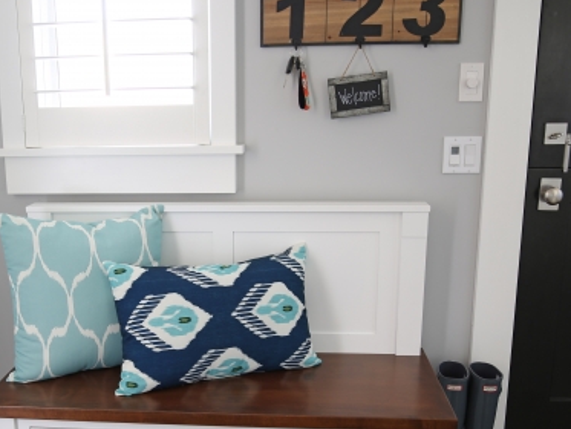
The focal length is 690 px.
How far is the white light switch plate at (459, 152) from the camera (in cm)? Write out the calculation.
Edges: (442, 155), (481, 155)
True span ≈ 11.7 cm
Span in pixels = 481 - 442 = 39 px
Depth = focal length * true span / span in pixels = 690 * 11.7 / 39 = 207.0 cm
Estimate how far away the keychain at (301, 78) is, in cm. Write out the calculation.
Edges: (290, 57), (309, 108)
True span ≈ 16.6 cm
Span in pixels = sqrt((309 - 290)^2 + (108 - 57)^2) = 54 px
Depth = focal length * true span / span in pixels = 690 * 16.6 / 54 = 212.1 cm
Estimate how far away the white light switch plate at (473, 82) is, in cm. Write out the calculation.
Edges: (472, 62), (470, 102)
True span ≈ 11.8 cm
Span in pixels = sqrt((472 - 470)^2 + (102 - 62)^2) = 40 px
Depth = focal length * true span / span in pixels = 690 * 11.8 / 40 = 203.6 cm
